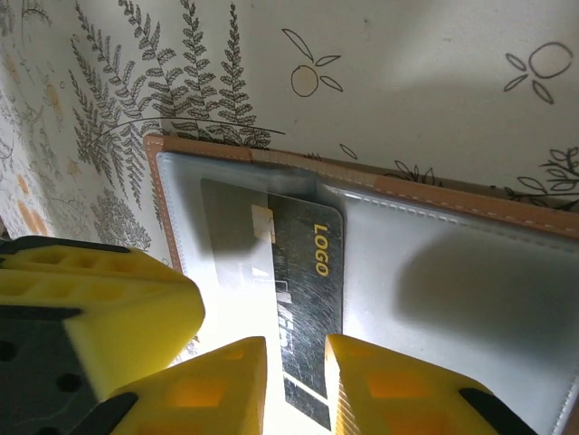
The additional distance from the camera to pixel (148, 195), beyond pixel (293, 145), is 7 cm.
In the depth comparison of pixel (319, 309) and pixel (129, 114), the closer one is pixel (319, 309).
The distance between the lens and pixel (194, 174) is 12 cm.
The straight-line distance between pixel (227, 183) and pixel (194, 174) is 2 cm.
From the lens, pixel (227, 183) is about 11 cm away.
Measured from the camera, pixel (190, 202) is 13 cm away.
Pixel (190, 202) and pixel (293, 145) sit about 5 cm from each other.
